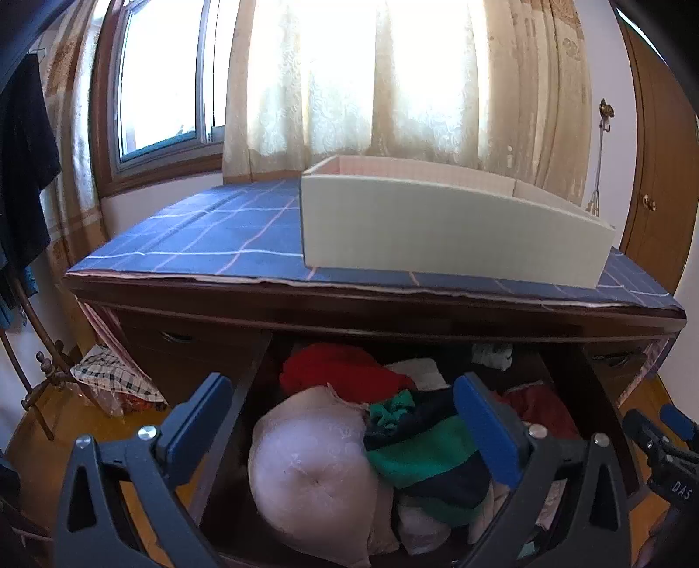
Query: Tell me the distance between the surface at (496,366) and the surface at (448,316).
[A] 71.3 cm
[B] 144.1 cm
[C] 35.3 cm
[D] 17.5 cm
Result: D
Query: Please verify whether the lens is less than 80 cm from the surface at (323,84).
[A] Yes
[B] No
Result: A
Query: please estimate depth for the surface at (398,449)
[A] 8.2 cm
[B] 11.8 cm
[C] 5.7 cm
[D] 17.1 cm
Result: D
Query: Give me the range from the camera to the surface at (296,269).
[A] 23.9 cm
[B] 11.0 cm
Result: A
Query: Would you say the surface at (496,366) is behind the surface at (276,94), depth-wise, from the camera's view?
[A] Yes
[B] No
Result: B
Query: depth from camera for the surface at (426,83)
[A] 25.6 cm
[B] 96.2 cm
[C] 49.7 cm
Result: C
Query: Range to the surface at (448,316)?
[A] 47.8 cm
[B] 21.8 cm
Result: B
